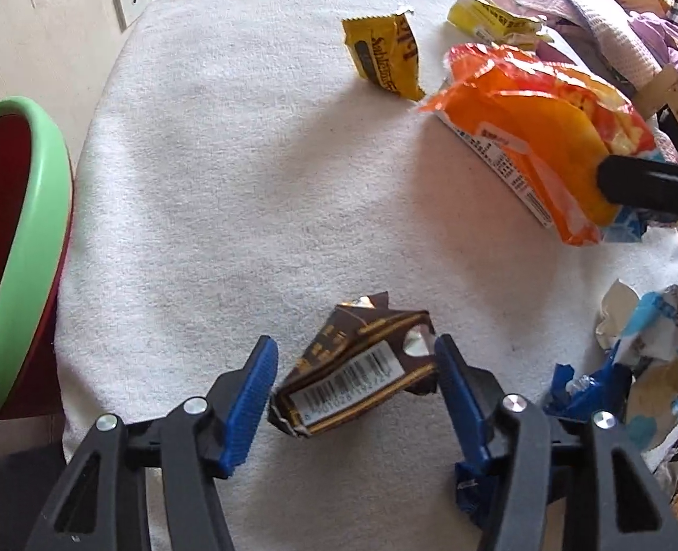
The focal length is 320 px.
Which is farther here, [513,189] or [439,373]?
[513,189]

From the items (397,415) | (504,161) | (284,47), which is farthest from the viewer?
(284,47)

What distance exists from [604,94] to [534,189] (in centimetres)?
5.7

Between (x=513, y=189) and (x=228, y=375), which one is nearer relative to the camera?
(x=228, y=375)

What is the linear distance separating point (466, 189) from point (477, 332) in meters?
0.083

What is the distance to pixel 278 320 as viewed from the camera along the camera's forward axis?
5.50 inches

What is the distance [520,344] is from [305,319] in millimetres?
113

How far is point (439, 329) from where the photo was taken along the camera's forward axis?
0.148m

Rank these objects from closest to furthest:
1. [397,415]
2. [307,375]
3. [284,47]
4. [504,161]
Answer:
1. [307,375]
2. [397,415]
3. [504,161]
4. [284,47]

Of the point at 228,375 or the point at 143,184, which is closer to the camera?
the point at 228,375

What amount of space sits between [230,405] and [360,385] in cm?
3.8

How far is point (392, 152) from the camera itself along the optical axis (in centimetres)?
17.4

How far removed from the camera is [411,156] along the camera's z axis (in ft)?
0.574

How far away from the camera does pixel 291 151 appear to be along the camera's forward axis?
0.165m

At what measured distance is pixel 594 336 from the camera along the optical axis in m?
0.159

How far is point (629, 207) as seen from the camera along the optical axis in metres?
0.083

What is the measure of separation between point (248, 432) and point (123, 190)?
0.143 metres

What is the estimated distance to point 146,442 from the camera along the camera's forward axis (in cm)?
6.5

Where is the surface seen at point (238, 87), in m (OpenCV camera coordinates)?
(-0.066, -0.119, 0.174)

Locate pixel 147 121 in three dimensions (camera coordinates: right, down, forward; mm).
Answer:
(-121, -94, 159)

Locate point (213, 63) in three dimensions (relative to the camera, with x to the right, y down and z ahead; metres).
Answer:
(-0.090, -0.146, 0.178)

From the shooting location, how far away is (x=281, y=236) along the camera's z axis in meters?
0.151

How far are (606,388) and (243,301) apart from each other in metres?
0.172
